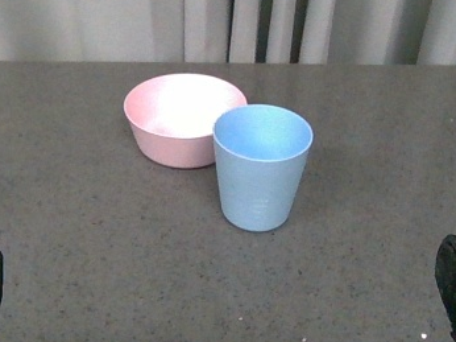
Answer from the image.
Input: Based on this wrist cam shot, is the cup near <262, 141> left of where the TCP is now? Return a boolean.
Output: False
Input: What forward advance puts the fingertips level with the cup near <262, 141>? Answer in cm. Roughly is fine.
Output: Looks like 30 cm.
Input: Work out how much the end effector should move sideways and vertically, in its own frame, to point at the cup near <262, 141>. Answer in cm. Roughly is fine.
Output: The gripper should go 7 cm right and 16 cm down.
